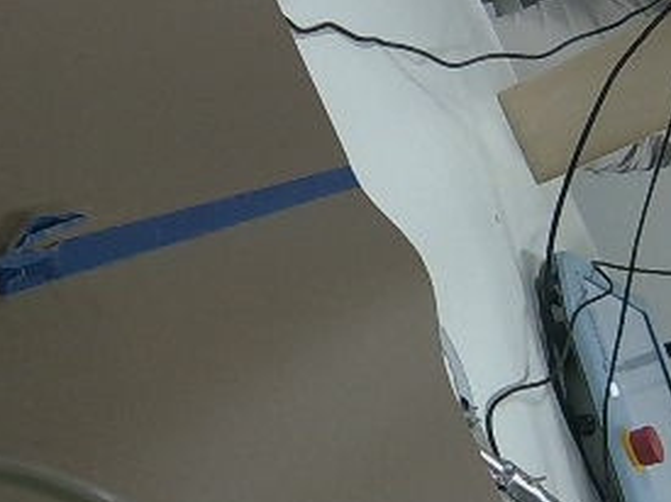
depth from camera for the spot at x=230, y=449 32.2 centimetres
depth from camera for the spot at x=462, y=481 44.2 centimetres
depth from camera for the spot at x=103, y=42 34.7 centimetres
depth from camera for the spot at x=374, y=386 40.9 centimetres
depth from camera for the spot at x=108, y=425 28.3 centimetres
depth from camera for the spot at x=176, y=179 35.3 centimetres
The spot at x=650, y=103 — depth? 94.0 centimetres
